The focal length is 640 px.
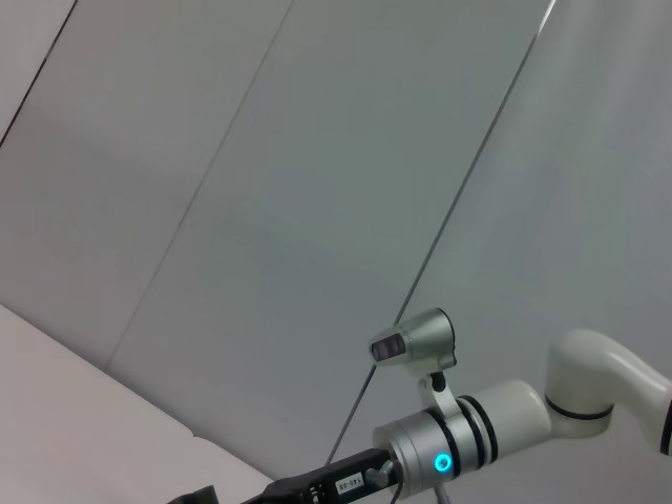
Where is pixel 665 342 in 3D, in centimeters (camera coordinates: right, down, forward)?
(41.3, 10.6, 79.4)

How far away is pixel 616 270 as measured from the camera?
0.820m

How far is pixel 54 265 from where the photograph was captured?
106.3 cm

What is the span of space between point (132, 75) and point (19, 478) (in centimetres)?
71.3

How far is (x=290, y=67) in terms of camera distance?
991 millimetres

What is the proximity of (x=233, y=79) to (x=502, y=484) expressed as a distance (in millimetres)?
710

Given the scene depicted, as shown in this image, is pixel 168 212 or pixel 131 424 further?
pixel 168 212

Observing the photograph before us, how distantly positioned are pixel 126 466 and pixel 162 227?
42.5cm

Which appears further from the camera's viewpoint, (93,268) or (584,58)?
(93,268)

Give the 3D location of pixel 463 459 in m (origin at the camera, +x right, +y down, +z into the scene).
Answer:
(0.107, 0.161, 0.511)

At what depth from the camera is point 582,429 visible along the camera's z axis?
53.7 cm

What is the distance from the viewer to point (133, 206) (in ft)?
3.411

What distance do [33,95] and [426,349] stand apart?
90.7 cm

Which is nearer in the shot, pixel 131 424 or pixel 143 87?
pixel 131 424

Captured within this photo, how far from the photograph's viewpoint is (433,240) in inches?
35.10

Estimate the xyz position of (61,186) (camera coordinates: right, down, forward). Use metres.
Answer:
(-0.448, -0.118, 1.081)

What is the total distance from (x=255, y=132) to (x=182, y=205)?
164 mm

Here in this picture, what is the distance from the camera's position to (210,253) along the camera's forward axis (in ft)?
3.244

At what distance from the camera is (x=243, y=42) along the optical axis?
3.348ft

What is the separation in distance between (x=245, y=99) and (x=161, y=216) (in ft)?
0.753

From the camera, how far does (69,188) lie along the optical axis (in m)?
1.077
